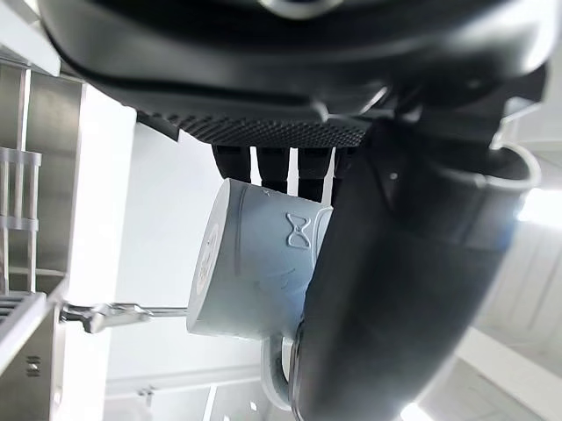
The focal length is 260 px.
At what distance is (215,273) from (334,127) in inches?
2.52

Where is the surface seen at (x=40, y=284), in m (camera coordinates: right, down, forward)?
(-0.441, 0.108, 0.452)

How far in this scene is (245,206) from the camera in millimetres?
109

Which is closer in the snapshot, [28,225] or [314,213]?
[314,213]

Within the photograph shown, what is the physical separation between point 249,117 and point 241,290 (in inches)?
2.44

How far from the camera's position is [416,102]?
0.049 metres

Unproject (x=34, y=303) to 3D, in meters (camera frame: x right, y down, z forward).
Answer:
(-0.376, 0.118, 0.374)

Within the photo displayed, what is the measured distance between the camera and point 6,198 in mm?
325

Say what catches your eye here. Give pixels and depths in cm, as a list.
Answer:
- cup [254, 263]: 10.1 cm

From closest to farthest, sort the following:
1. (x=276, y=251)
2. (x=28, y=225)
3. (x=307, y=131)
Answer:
(x=307, y=131)
(x=276, y=251)
(x=28, y=225)

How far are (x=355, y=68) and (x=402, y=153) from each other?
17 millimetres

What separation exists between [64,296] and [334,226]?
645 millimetres

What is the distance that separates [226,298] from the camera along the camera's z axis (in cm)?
9.6

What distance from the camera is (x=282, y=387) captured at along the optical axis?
9.0 centimetres

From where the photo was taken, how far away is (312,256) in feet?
0.359

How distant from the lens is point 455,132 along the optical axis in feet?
0.158

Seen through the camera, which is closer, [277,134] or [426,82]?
[426,82]

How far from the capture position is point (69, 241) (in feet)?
1.610
